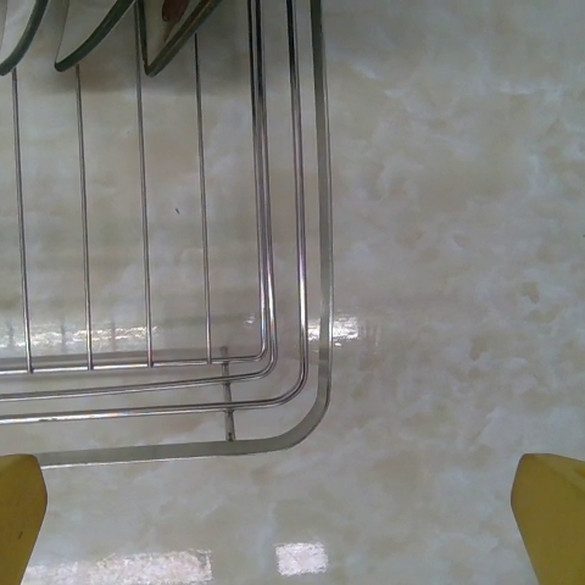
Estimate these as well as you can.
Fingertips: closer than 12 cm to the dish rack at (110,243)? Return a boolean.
false
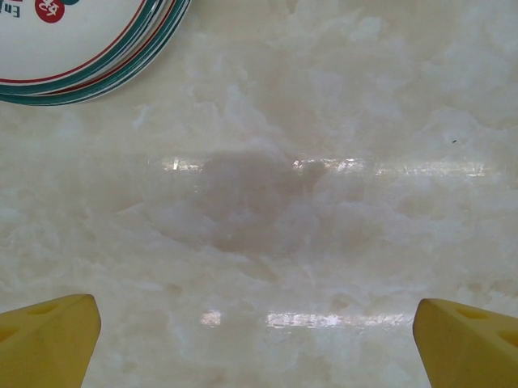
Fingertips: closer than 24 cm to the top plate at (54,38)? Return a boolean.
true
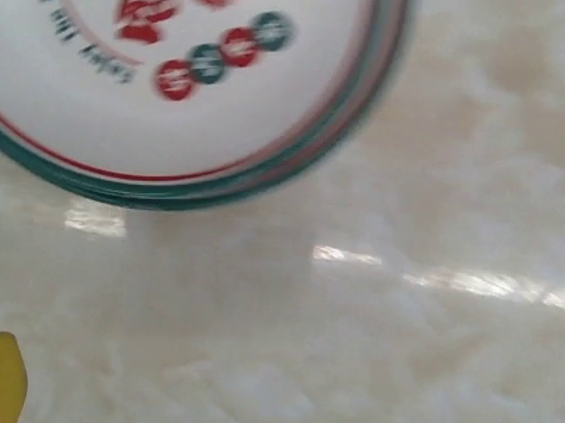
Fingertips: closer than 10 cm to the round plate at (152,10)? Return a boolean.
false
